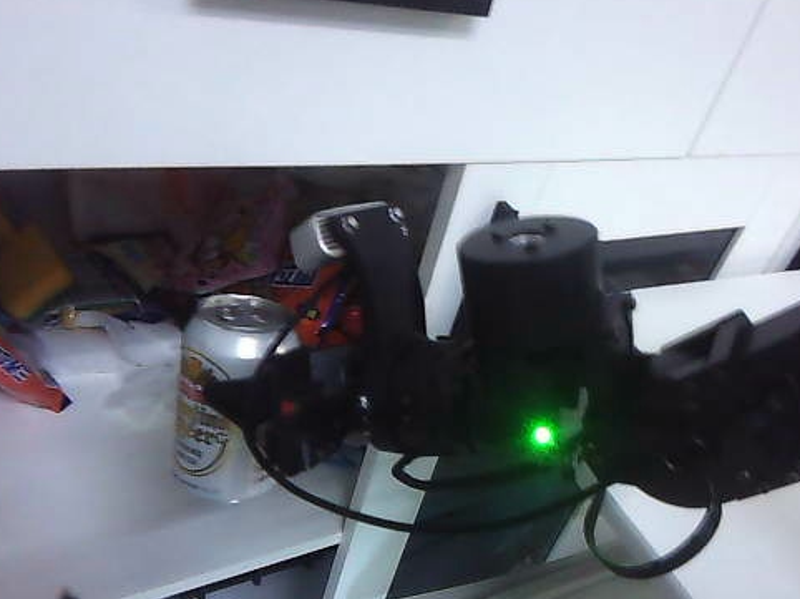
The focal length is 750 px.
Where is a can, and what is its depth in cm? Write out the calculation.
Location: (233, 329)
Endpoints: (217, 499), (241, 295)
Size in pixels = √((241 − 217)² + (499 − 295)²) = 205 px
Real size ≈ 12.6 cm
Depth = focal length × real size / size in pixels = 750 × 12.6 / 205 = 46.1 cm
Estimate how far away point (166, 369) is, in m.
0.85
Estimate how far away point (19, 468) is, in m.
0.70
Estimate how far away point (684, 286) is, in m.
0.66
